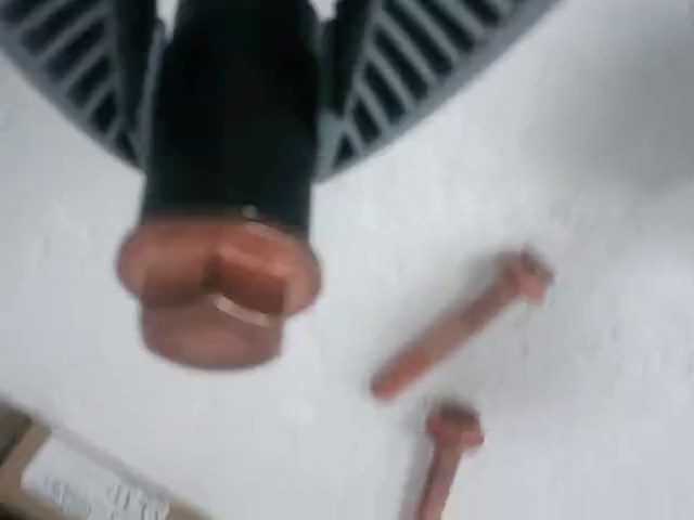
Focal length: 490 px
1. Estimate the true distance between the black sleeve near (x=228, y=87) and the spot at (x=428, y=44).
Around 4.1 cm, point to point.
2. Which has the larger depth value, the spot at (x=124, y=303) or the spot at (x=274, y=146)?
The spot at (x=124, y=303) is more distant.
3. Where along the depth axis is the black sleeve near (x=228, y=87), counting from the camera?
Close to 10.3 cm.
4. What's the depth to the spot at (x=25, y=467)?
28.5 cm from the camera.
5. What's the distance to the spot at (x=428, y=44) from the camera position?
Roughly 9.2 cm from the viewpoint.
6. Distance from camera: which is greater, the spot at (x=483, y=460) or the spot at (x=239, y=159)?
The spot at (x=483, y=460) is the more distant one.
